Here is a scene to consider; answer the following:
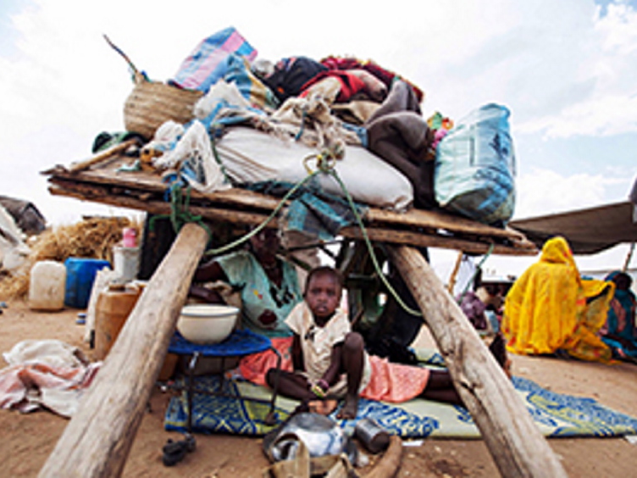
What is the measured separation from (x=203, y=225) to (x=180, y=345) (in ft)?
2.23

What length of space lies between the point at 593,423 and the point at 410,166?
239 cm

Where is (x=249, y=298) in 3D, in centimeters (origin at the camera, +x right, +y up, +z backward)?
(-64, -55, -347)

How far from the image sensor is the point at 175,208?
2082 mm

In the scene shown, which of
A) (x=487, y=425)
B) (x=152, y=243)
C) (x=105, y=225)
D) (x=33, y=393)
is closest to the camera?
(x=487, y=425)

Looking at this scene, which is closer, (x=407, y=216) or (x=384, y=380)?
(x=407, y=216)

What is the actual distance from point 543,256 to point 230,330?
5.73 meters

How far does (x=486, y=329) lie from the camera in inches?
291

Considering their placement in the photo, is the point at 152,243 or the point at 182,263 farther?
the point at 152,243

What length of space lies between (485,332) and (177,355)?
6313 mm

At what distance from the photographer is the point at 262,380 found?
2909mm

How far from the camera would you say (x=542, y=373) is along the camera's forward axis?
474 cm

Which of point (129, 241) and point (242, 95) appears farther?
point (129, 241)

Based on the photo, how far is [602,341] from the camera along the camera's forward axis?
240 inches

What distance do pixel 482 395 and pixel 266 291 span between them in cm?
232

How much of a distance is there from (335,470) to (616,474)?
5.88ft

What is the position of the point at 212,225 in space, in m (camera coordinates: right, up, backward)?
(-1.10, 0.15, -3.90)

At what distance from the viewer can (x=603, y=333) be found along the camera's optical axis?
20.3 ft

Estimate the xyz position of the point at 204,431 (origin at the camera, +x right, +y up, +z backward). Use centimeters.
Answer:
(-65, -110, -216)

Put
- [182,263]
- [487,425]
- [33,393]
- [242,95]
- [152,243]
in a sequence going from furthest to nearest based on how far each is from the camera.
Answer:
1. [152,243]
2. [242,95]
3. [33,393]
4. [182,263]
5. [487,425]

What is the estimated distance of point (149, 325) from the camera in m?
1.47

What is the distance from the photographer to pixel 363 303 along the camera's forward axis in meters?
4.16

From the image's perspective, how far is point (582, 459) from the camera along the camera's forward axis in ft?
7.64
